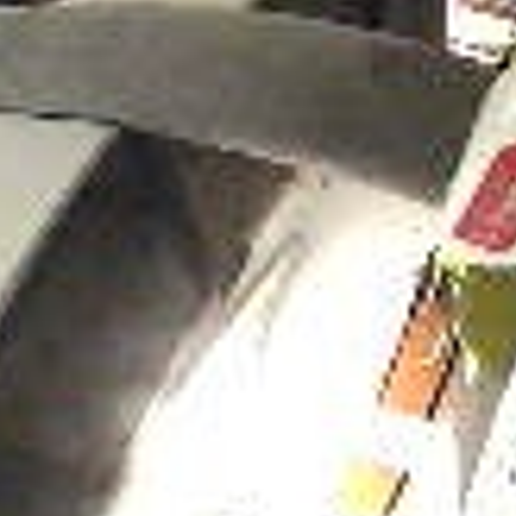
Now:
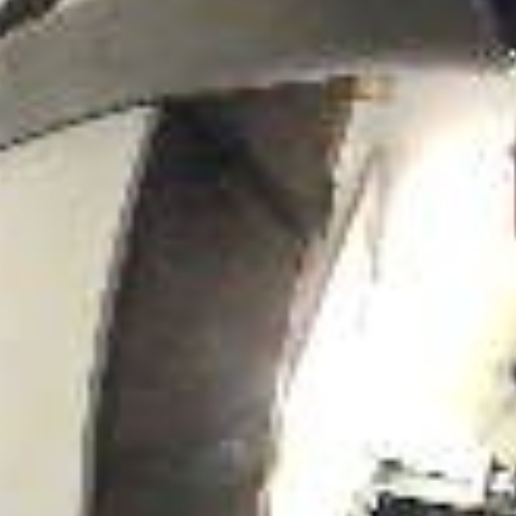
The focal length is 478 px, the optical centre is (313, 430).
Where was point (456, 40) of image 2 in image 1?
[401, 171]
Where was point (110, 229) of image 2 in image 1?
[35, 223]
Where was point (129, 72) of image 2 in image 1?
[104, 89]
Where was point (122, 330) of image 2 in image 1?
[15, 321]
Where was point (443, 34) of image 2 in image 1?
[392, 163]
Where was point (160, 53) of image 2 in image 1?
[139, 83]
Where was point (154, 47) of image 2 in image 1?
[136, 75]
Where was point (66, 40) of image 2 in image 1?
[62, 36]
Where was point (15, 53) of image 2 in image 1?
[13, 27]
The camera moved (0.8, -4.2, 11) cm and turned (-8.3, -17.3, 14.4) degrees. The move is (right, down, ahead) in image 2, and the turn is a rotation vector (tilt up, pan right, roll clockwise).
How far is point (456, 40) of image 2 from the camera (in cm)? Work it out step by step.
Same point in image 1: (401, 171)
Lens distortion: too large to triangulate
Depth by eye ≈ 119.9 cm
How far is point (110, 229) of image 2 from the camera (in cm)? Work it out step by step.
Same point in image 1: (35, 223)
Lens distortion: too large to triangulate
Depth by eye ≈ 165.0 cm
